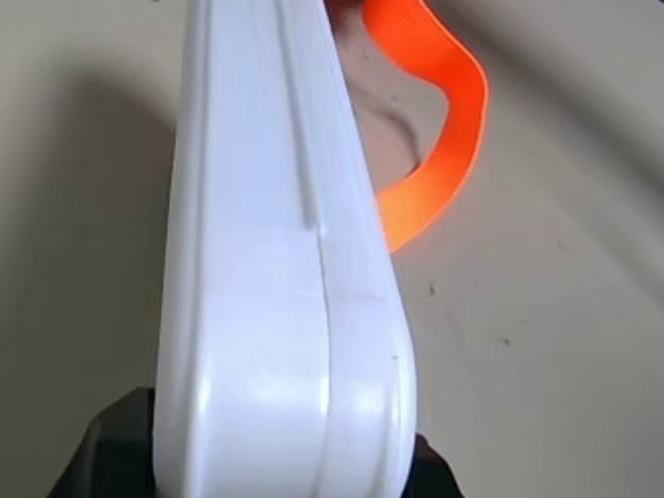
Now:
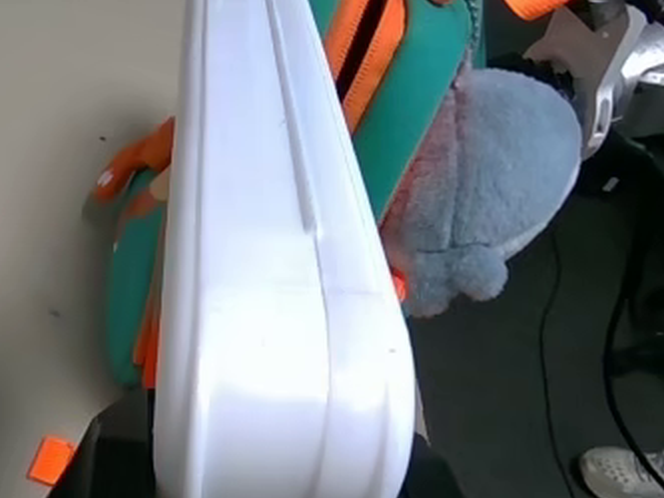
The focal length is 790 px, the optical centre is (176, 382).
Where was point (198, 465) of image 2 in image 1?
moved
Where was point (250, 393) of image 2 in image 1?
moved
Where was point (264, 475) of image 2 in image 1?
moved
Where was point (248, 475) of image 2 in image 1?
moved
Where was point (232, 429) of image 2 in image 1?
moved
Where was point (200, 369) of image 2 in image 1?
moved
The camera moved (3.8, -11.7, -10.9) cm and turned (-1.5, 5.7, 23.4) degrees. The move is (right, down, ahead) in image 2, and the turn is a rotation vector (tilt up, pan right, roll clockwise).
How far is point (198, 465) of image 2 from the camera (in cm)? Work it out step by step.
In image 1: it moved, so can't triangulate
Depth ≈ 9.0 cm
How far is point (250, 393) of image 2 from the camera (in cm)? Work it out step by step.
In image 1: it moved, so can't triangulate
Depth ≈ 8.8 cm
